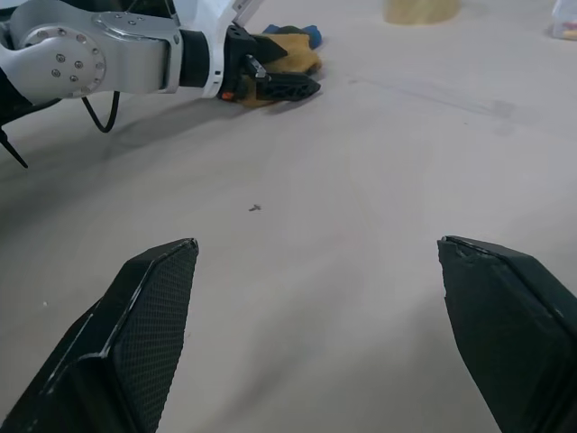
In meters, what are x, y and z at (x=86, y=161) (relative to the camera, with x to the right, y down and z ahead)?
(-0.188, -0.052, 0.336)

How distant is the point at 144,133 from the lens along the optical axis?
14.17 inches

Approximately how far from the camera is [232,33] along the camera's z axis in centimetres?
32.4

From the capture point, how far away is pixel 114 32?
0.278m

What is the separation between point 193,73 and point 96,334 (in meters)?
0.310

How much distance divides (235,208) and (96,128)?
0.768 ft

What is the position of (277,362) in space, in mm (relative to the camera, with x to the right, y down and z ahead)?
(-3, 65, 157)

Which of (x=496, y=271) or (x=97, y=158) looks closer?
(x=496, y=271)

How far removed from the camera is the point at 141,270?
2.89 inches

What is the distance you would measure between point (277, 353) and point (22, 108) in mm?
276

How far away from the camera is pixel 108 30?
10.90 inches

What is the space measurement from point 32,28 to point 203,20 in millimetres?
134

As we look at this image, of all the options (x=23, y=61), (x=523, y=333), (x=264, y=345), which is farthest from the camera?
(x=23, y=61)

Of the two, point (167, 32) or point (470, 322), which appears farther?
point (167, 32)

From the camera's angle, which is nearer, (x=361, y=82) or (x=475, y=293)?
(x=475, y=293)

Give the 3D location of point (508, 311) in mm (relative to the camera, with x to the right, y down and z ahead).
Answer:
(44, 18, 68)

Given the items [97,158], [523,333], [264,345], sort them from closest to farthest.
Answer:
[523,333], [264,345], [97,158]

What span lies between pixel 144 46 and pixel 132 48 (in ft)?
0.033

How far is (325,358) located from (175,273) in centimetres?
9.5

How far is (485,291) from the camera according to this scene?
75 millimetres

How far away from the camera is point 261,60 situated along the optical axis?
1.220 feet

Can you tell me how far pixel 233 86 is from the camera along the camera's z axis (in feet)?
1.129

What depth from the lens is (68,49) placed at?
10.30 inches
